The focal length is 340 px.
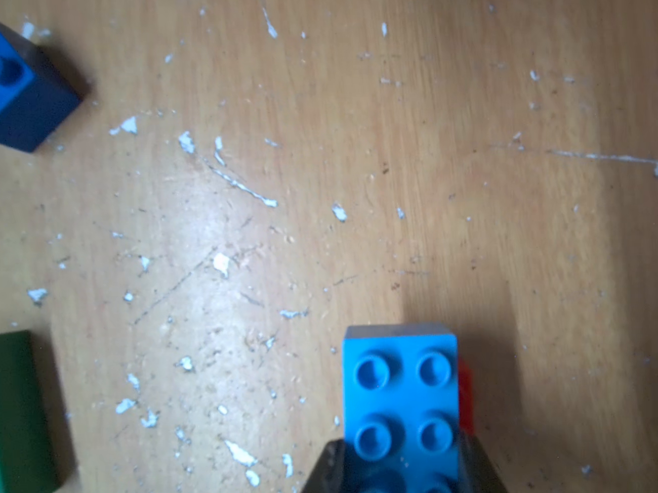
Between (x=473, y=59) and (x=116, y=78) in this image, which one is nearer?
(x=473, y=59)

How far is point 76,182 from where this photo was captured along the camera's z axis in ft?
0.550

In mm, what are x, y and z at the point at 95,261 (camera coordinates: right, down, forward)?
(-96, 6, 163)

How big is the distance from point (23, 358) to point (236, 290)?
9.2 centimetres

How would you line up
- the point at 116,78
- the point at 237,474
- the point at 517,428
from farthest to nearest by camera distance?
the point at 116,78, the point at 237,474, the point at 517,428

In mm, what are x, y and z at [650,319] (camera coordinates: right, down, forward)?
(125, 27, 112)

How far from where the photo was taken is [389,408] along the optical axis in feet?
0.277

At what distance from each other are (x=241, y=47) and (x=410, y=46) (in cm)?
7.1

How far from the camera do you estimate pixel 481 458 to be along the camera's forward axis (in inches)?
2.96

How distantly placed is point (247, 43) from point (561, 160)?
0.450 ft

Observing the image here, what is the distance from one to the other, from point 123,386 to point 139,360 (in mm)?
12

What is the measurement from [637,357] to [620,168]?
0.230 ft

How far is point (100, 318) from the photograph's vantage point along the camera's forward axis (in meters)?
0.161

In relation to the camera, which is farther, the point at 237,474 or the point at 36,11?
the point at 36,11

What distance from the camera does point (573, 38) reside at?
0.126 meters

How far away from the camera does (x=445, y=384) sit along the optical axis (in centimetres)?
8.0

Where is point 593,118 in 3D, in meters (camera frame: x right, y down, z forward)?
(0.105, -0.048, 0.122)

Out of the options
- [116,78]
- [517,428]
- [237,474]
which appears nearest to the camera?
[517,428]

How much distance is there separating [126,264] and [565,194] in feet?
0.599

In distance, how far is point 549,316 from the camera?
12.0cm

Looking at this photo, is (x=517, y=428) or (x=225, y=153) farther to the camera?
(x=225, y=153)

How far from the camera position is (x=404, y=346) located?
85 millimetres

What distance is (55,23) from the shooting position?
0.573 ft
